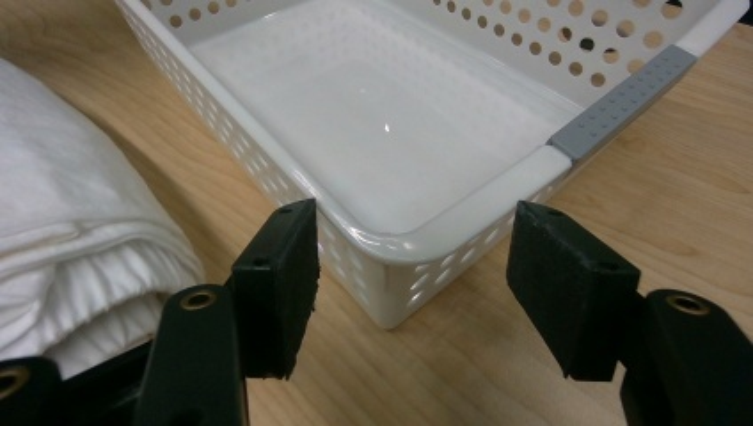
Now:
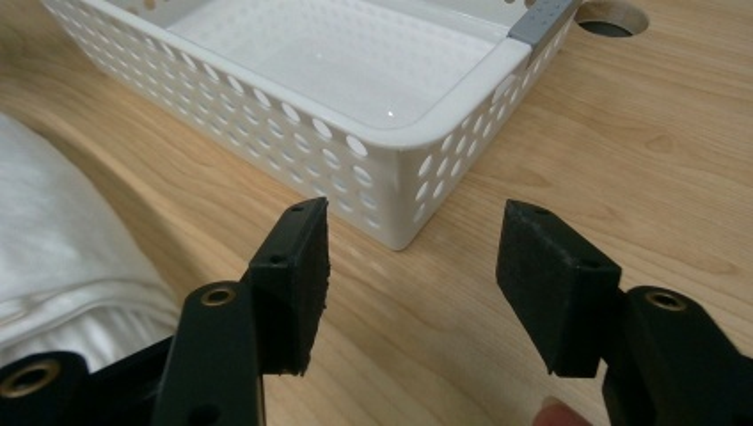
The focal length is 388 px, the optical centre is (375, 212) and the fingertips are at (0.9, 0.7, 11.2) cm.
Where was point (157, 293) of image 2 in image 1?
[181, 242]
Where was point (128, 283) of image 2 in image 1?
[159, 226]
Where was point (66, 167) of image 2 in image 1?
[96, 129]
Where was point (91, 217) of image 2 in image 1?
[123, 170]
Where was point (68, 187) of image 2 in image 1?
[101, 144]
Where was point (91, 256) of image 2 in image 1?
[128, 199]
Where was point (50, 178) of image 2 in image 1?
[86, 134]
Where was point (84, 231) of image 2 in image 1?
[120, 179]
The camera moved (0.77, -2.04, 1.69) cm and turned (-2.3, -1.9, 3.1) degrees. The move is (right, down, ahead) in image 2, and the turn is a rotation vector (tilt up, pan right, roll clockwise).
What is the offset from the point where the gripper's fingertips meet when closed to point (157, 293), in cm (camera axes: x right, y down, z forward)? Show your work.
Match in image 1: (181, 242)
Lens distortion: small
Without the rotation = (181, 242) rotated by (2.3, 1.9, -3.1) degrees = (199, 236)
Disparity in y = 236 - 293 = -57 px
Pixels from centre = 236 - 212 = 24 px
Depth = (focal length * move down - pixels from centre * move ahead) / disparity = (388 * (-2.04) - 24 * 1.69) / (-57) = (-791.52 - 40.56) / (-57) = -832.08 / (-57) = 14.6 cm
Right of the camera = (x - centre x) * depth / focal length = (157 - 375) * 14.6 / 388 = -8.2 cm
Down from the camera = (y - centre y) * depth / focal length = (293 - 212) * 14.6 / 388 = 3.0 cm
From the fingertips = (right, down, depth) - fingertips = (-8.2, 3.0, 14.6) - (0.9, 0.7, 11.2) = (-9.1, 2.3, 3.4) cm
Would the fingertips close on that exact spot? no
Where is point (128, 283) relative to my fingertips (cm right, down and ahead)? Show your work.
Match in image 1: (159, 226)
Lens distortion: small
Without the rotation = (159, 226) rotated by (2.3, 1.9, -3.1) degrees = (176, 221)
Disparity in y = 221 - 283 = -62 px
Pixels from centre = 221 - 212 = 9 px
Depth = (focal length * move down - pixels from centre * move ahead) / disparity = (388 * (-2.04) - 9 * 1.69) / (-62) = (-791.52 - 15.21) / (-62) = -806.73 / (-62) = 13.0 cm
Right of the camera = (x - centre x) * depth / focal length = (128 - 375) * 13.0 / 388 = -8.3 cm
Down from the camera = (y - centre y) * depth / focal length = (283 - 212) * 13.0 / 388 = 2.4 cm
From the fingertips = (right, down, depth) - fingertips = (-8.3, 2.4, 13.0) - (0.9, 0.7, 11.2) = (-9.2, 1.7, 1.8) cm
Would the fingertips close on that exact spot? no
